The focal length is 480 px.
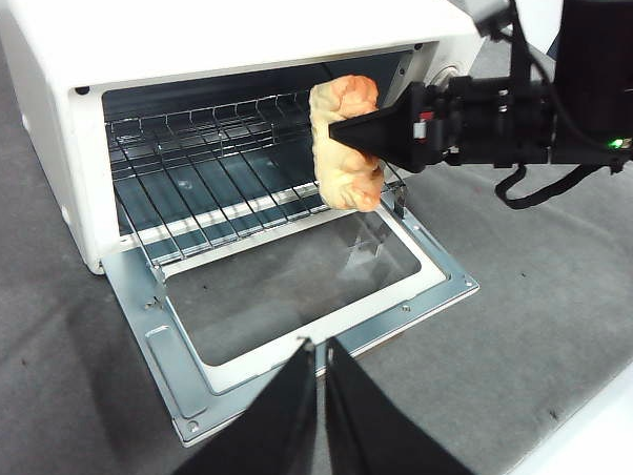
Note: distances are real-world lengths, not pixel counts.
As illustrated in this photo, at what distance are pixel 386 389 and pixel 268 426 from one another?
34.3 cm

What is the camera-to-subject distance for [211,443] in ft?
0.245

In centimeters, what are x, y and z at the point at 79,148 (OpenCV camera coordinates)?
(-14.1, -5.3, 28.8)

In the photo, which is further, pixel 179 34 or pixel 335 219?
pixel 335 219

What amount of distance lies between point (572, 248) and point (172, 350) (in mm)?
475

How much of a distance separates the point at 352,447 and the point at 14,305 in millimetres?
388

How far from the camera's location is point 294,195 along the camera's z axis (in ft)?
1.526

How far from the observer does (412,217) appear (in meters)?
0.488

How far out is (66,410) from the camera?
13.23 inches

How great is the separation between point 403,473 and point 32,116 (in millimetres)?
425

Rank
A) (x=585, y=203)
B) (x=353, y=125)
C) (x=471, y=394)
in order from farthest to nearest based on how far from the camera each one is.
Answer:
(x=585, y=203), (x=471, y=394), (x=353, y=125)

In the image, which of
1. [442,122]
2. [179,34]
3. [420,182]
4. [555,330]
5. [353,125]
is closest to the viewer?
[179,34]

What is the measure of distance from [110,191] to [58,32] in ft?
0.332

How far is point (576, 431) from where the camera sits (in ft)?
1.361

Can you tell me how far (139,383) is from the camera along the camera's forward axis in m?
0.359

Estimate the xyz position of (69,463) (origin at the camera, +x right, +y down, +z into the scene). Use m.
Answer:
(-0.161, 0.149, 0.315)

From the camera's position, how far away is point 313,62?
1.111ft

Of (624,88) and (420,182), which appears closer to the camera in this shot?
(624,88)

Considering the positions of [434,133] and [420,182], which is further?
[420,182]

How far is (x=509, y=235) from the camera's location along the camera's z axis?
0.562 meters

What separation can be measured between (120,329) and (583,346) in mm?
435

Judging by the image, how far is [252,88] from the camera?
0.511m

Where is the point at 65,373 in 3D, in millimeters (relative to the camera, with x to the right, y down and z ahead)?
(-183, 99, 352)
